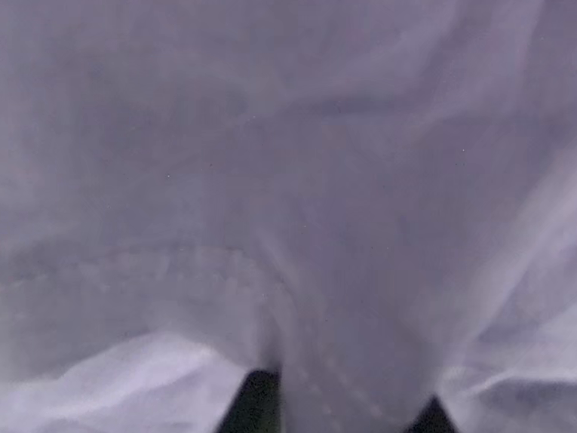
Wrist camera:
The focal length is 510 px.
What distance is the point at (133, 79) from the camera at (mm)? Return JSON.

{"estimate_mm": 84}

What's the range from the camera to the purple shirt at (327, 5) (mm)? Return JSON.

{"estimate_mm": 69}

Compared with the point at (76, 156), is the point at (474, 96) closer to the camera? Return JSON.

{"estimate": true}

